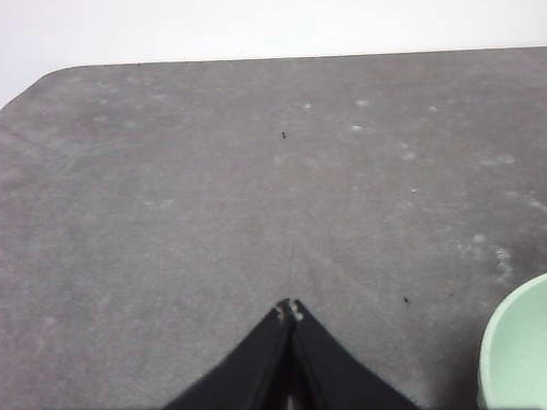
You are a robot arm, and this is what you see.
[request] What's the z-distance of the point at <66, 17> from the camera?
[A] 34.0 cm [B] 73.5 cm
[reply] [B]
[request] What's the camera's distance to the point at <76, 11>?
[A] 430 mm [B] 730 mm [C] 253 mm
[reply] [B]
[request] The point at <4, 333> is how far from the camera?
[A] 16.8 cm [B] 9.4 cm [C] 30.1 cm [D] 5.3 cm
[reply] [C]
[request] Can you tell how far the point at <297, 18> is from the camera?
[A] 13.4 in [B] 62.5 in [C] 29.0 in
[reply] [C]
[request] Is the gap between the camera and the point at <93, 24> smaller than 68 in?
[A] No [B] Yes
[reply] [B]
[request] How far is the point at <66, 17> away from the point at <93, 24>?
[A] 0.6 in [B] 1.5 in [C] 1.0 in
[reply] [B]
